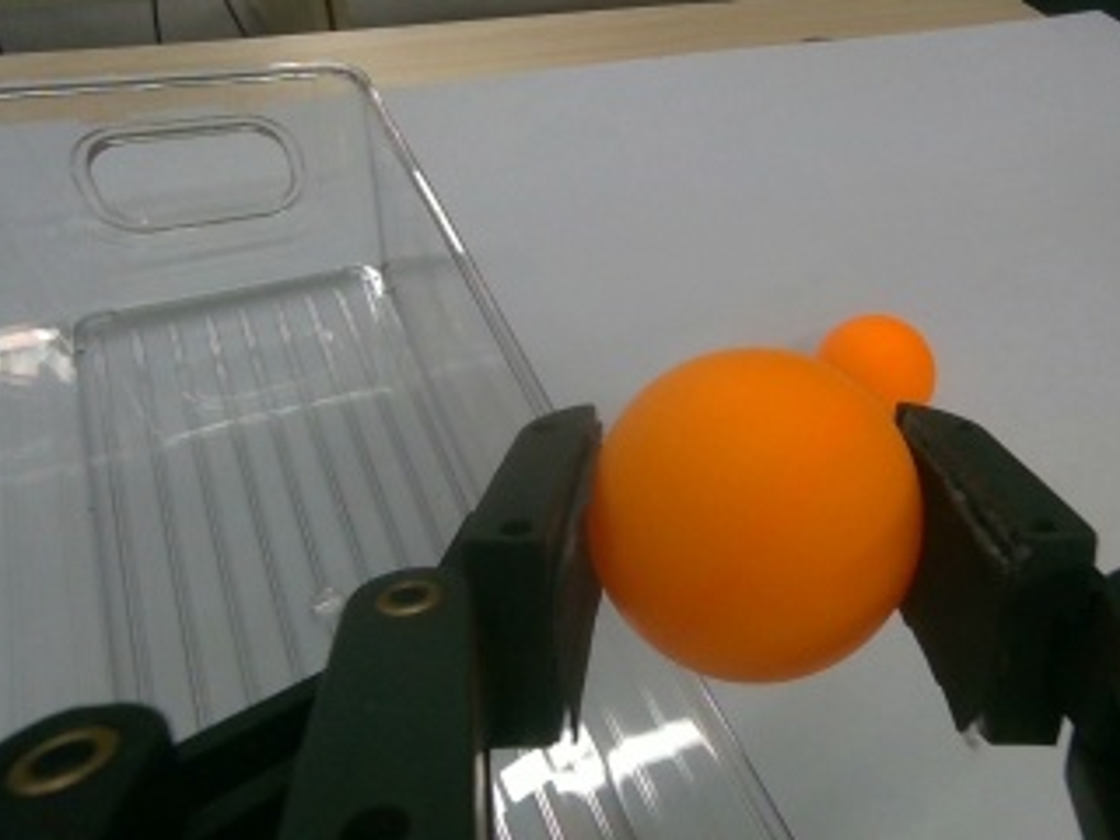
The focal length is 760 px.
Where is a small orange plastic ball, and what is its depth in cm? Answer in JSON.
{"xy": [757, 512], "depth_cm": 7.0}
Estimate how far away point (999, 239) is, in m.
0.35
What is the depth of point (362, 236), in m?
0.26
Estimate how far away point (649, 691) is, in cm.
19.0
